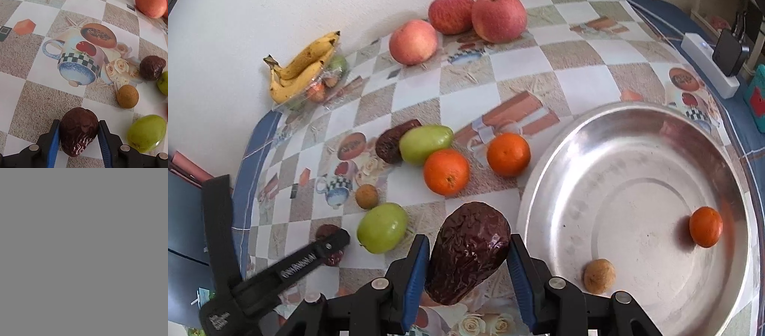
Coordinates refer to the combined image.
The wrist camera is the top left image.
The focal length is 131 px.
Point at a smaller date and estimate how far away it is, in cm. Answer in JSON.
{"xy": [79, 133], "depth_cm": 10.2}
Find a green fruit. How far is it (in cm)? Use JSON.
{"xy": [147, 133], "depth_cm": 11.0}
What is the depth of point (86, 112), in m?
0.11
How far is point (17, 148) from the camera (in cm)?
11.2
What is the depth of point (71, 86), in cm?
14.4
